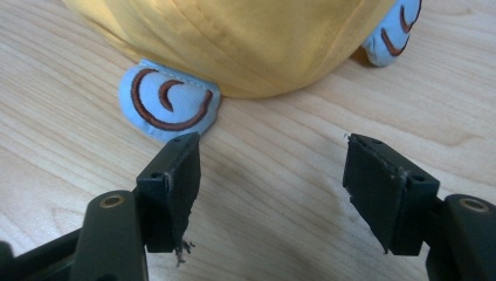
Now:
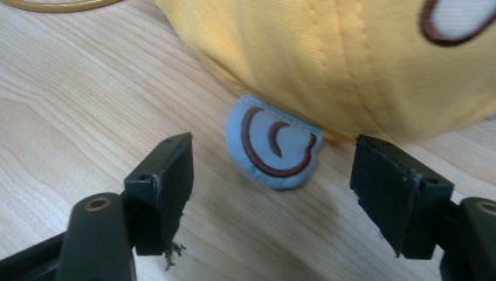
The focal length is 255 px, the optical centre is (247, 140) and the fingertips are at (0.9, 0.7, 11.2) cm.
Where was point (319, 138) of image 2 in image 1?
[217, 95]
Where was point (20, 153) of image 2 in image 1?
out of view
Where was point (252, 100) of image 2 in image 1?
[149, 64]
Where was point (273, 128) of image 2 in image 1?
[165, 85]
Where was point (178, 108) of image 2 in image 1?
[85, 82]
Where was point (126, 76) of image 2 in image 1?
[33, 58]
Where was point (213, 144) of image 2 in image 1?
[115, 110]
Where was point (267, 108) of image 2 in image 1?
[163, 70]
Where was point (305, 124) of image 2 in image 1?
[202, 83]
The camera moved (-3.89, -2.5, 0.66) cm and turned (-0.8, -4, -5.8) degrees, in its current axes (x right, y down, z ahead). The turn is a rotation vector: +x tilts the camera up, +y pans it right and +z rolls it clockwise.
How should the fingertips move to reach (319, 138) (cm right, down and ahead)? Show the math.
Same point in image 1: (217, 95)
Lens distortion: small
Corrected for the turn = (217, 95) rotated by (0.8, 4, 5.8) degrees = (240, 90)
Parallax in x = 240 - 319 = -79 px
Pixels from centre = 240 - 247 = -7 px
Depth = (focal length * move right - pixels from centre * move ahead) / parallax = (255 * (-3.89) - (-7) * 0.66) / (-79) = (-991.95 - (-4.62)) / (-79) = -987.33 / (-79) = 12.5 cm
Right of the camera = (x - centre x) * depth / focal length = (319 - 247) * 12.5 / 255 = 3.5 cm
Down from the camera = (y - centre y) * depth / focal length = (138 - 140) * 12.5 / 255 = -0.1 cm
From the fingertips = (right, down, depth) - fingertips = (3.5, -0.1, 12.5) - (0.9, 0.7, 11.2) = (2.6, -0.8, 1.3) cm
If I closed now, would that point be between the fingertips? maybe
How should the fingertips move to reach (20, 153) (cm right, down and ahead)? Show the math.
Same point in image 1: out of view, so can't triangulate
Depth by eye ~ 12.9 cm
Right of the camera = (x - centre x) * depth / focal length = (20 - 247) * 12.9 / 255 = -11.5 cm
Down from the camera = (y - centre y) * depth / focal length = (153 - 140) * 12.9 / 255 = 0.7 cm
From the fingertips = (right, down, depth) - fingertips = (-11.5, 0.7, 12.9) - (0.9, 0.7, 11.2) = (-12.4, 0.0, 1.7) cm
If I closed now, would that point be between the fingertips? no
